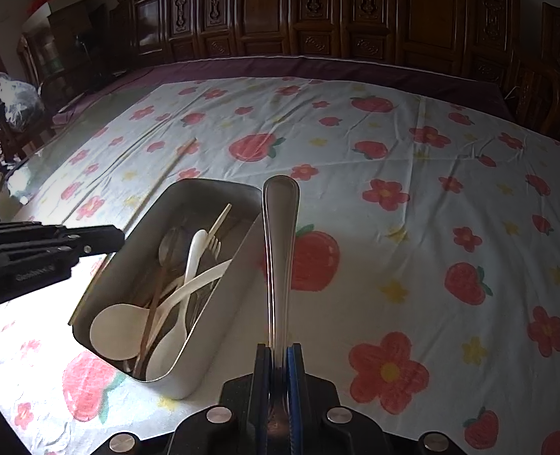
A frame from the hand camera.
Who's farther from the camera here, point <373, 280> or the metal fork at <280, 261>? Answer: point <373, 280>
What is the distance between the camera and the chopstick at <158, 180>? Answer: about 0.440 m
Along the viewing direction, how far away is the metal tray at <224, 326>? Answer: about 0.255 m
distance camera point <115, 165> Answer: about 0.504 m
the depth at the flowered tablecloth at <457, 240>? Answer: about 0.301 m
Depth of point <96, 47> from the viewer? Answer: about 1.382 m
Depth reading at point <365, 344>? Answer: about 0.238 m
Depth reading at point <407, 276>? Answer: about 0.279 m
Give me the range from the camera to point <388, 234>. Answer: about 0.316 m
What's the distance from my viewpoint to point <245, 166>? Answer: about 0.429 m
